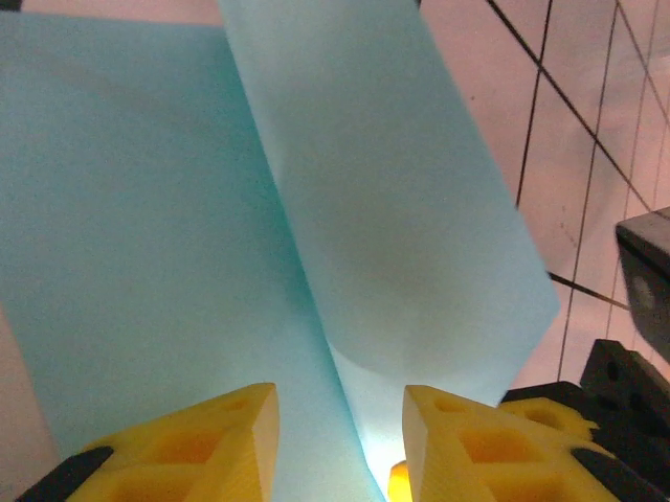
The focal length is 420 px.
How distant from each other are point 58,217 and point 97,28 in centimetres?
3.7

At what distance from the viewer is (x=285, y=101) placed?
0.11 meters

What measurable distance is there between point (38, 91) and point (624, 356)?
0.19 metres

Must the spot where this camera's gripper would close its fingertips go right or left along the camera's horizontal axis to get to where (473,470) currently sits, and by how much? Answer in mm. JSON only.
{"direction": "right", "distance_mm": 19}

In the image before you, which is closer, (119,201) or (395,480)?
(119,201)

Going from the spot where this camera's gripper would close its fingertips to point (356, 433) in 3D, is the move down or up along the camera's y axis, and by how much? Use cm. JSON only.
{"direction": "down", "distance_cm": 2.6}

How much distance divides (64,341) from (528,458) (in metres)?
0.09

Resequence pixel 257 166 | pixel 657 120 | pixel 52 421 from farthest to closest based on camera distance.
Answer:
pixel 657 120, pixel 257 166, pixel 52 421

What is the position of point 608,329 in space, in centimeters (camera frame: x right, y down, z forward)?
(22.8, 6.3, 33.9)

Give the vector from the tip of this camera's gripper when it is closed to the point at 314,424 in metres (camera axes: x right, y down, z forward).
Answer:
(-0.007, 0.017, 0.031)

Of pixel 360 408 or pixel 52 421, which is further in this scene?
pixel 360 408

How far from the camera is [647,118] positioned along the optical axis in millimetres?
367

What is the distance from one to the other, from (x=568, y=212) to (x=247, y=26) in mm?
230

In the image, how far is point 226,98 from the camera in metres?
0.10

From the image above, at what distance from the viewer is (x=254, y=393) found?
3.32 inches

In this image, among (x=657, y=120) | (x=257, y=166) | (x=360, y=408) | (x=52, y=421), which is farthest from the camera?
(x=657, y=120)

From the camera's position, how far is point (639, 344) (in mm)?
418

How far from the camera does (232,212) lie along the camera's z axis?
0.10 m

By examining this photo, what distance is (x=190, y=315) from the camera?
0.313 feet

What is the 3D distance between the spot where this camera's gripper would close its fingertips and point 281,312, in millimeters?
31

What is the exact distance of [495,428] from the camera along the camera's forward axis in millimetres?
71

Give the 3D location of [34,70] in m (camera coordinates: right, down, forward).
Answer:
(-0.053, -0.032, 0.072)

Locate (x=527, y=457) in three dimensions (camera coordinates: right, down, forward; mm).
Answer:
(32, 33, 67)

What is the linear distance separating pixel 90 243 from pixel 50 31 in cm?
3.8

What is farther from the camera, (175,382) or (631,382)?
(631,382)

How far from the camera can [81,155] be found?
0.256 feet

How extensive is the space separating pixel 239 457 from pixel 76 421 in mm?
41
